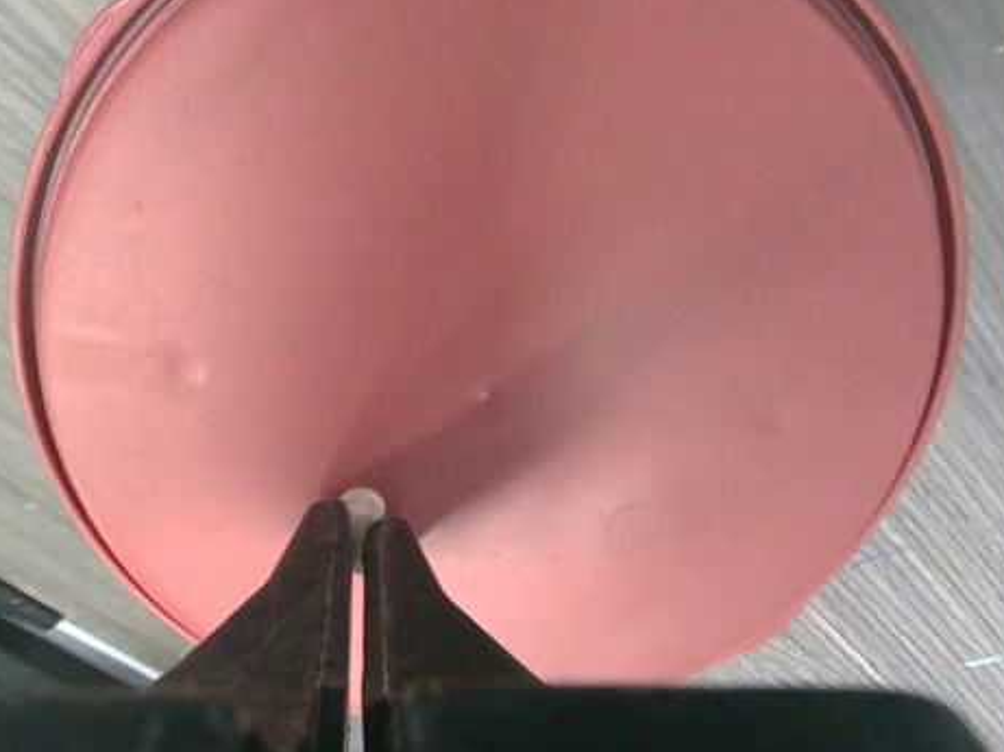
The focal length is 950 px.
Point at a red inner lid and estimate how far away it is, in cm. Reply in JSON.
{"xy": [495, 245], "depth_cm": 12.6}
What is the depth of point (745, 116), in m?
0.118
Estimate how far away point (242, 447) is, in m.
0.142
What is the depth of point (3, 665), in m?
0.265
